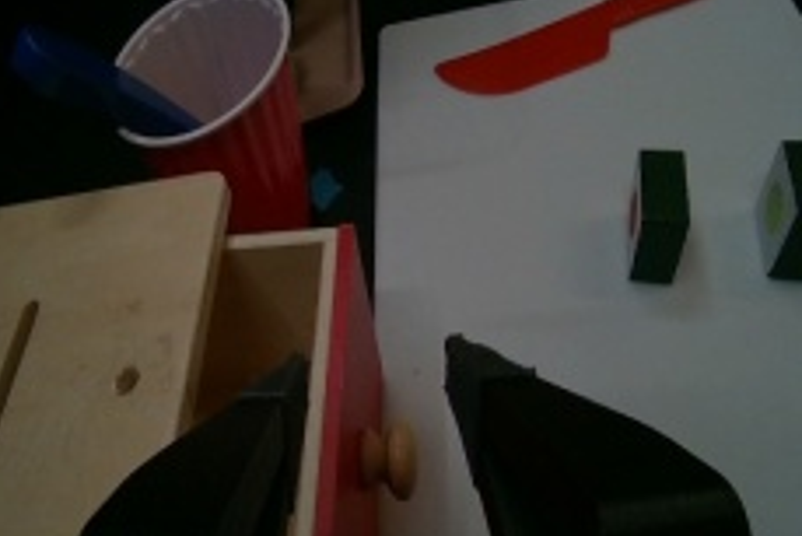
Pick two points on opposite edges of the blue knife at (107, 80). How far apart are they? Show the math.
Physical size ≈ 2.2 cm
Edge pixels: (95, 109), (115, 64)
Size in the image = √((115 − 95)² + (109 − 64)²) = 49 px
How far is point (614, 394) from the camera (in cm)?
23.9
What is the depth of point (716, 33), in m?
0.32
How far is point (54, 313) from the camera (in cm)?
19.9
